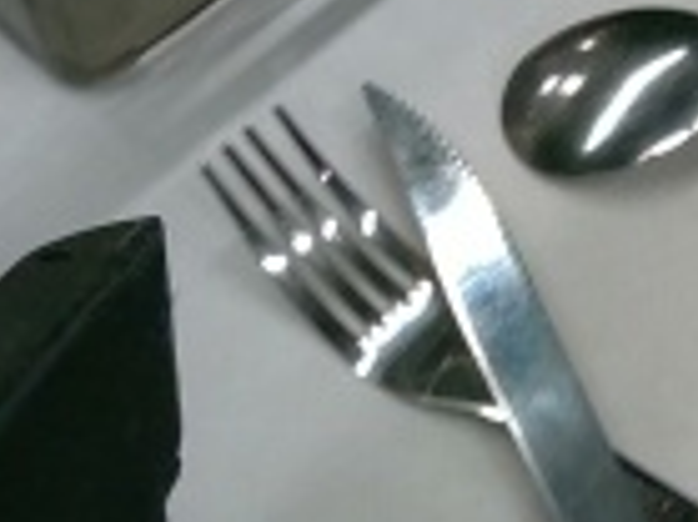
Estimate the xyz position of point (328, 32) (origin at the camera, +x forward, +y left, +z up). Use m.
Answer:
(0.235, 0.004, 0.049)

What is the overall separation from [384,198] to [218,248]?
0.108 ft

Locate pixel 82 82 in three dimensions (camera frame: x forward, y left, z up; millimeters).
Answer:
(228, 53, 36)

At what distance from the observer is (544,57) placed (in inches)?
8.74

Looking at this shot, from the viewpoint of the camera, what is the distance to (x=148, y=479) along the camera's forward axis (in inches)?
3.73

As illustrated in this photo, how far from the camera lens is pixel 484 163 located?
0.715ft

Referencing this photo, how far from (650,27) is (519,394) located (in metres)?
0.084

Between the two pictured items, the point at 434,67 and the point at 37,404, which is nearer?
the point at 37,404

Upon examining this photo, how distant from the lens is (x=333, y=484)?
18.8cm

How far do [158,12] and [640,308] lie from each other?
0.371ft

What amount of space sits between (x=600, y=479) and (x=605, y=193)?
0.203 feet

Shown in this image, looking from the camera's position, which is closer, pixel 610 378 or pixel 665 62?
pixel 610 378

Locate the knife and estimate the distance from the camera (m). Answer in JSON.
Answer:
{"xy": [524, 363], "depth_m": 0.188}

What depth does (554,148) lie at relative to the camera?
21.4cm

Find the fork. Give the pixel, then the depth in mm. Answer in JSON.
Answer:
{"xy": [313, 263], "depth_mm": 204}

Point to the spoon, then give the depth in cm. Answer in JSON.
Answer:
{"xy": [625, 82], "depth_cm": 21.5}

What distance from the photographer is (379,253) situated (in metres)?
0.205

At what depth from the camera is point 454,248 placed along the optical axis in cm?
19.9

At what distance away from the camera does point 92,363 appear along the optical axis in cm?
8.4

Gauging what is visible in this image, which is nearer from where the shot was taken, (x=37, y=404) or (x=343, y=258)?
(x=37, y=404)
